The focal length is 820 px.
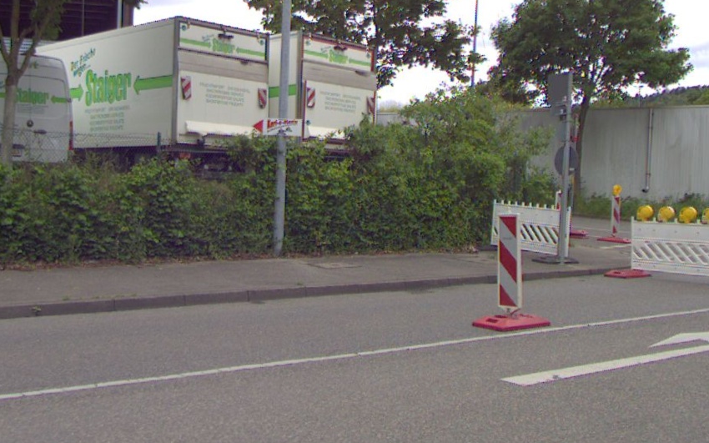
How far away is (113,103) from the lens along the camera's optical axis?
17367 mm

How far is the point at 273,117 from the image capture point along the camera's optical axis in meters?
15.0

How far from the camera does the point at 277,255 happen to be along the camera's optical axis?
1408cm

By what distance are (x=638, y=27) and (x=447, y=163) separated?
19.8 m

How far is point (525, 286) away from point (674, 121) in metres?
27.2

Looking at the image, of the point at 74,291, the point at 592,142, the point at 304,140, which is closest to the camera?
the point at 74,291

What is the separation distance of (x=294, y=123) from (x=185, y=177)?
7.59 feet

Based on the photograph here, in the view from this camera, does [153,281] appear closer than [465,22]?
Yes

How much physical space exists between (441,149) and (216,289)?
856 cm

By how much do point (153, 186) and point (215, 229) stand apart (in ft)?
4.74

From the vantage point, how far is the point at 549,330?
912cm

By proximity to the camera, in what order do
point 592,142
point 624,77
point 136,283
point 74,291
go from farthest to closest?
point 592,142, point 624,77, point 136,283, point 74,291

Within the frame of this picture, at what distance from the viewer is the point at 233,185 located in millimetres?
14647

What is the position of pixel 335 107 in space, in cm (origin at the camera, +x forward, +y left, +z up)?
(1893, 47, 253)

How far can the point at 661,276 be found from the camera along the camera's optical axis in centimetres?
1498

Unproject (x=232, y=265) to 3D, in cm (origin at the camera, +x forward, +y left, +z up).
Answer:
(1243, 188, -65)

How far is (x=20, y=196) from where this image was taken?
39.2ft

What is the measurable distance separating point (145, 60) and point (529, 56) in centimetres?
2370

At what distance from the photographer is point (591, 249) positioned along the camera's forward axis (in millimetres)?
18439

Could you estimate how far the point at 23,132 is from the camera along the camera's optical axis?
14.9 m

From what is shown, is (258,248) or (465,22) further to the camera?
(465,22)

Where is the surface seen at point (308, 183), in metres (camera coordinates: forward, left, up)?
(15.75, 0.91, 0.70)
